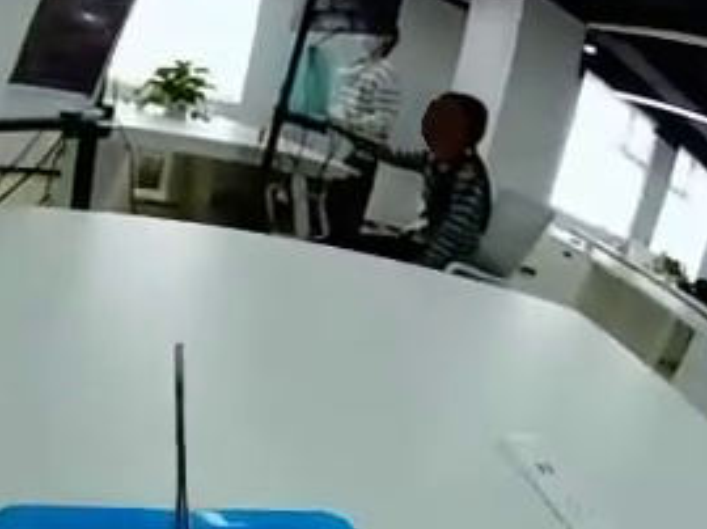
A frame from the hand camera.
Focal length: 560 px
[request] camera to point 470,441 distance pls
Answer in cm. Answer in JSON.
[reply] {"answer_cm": 38.4}
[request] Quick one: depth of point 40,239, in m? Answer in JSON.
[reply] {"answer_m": 0.497}
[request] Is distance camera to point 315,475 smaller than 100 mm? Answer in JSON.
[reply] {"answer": false}
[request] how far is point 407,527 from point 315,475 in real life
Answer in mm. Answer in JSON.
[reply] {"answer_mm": 58}
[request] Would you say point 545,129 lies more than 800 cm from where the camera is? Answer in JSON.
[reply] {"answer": false}
